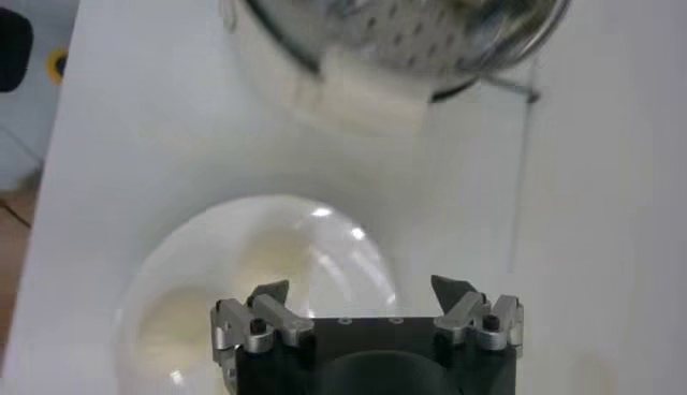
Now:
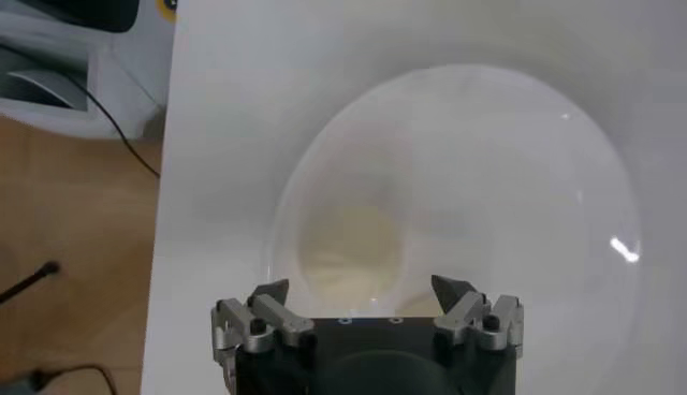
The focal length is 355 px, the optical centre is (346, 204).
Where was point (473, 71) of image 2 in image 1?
[278, 199]
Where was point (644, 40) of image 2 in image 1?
[407, 172]
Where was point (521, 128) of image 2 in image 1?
[317, 234]
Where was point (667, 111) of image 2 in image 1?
[423, 219]
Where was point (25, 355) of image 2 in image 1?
out of view
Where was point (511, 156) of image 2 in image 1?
[312, 252]
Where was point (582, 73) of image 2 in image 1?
[366, 193]
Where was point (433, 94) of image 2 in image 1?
[249, 214]
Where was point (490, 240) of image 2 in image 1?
[298, 313]
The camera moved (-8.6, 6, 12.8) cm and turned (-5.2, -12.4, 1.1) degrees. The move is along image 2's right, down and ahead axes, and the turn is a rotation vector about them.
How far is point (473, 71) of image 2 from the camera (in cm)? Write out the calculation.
In image 1: (278, 199)
Lens distortion: small
With the camera's turn undone = (278, 199) rotated by (5.2, 12.4, -1.1) degrees = (355, 167)
Shift in x = 355 - 473 = -118 px
Pixels from centre = 355 - 346 = 9 px
Depth = (focal length * move right - pixels from centre * move ahead) / shift = (355 * (-8.6) - 9 * 12.8) / (-118) = (-3053 - 115.2) / (-118) = -3168.2 / (-118) = 26.8 cm
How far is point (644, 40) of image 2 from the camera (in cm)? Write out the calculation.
In image 1: (407, 172)
Lens distortion: small
With the camera's turn undone = (407, 172) rotated by (5.2, 12.4, -1.1) degrees = (491, 134)
Shift in x = 491 - 644 = -153 px
Pixels from centre = 491 - 346 = 145 px
Depth = (focal length * move right - pixels from centre * move ahead) / shift = (355 * (-8.6) - 145 * 12.8) / (-153) = (-3053 - 1856) / (-153) = -4909 / (-153) = 32.1 cm
